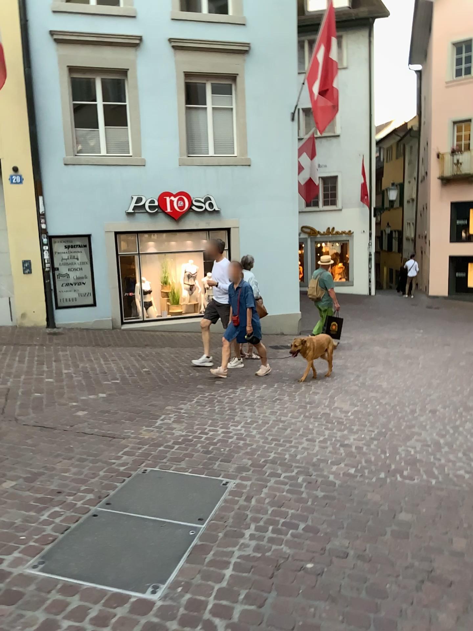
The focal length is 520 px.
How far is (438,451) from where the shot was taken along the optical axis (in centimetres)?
421

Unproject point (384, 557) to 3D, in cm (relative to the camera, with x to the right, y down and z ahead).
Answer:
(73, 122, 257)

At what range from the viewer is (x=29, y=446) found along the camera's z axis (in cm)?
370

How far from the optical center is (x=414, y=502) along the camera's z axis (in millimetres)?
3211

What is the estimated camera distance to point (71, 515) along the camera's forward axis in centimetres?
279

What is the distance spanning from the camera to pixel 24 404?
15.3ft

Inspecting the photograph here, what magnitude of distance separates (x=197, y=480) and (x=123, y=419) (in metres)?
1.34

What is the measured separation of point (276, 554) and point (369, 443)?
1.97 metres

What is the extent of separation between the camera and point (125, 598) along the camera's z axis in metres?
2.13

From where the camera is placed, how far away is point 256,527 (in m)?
2.78

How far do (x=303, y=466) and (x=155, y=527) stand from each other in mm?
1335

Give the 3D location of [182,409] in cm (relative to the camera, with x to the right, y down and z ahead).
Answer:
(-49, 93, 486)

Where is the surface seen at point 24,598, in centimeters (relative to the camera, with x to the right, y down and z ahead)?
(-84, 116, 209)

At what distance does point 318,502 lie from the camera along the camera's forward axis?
3.12 m

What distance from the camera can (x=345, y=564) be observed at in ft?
8.14
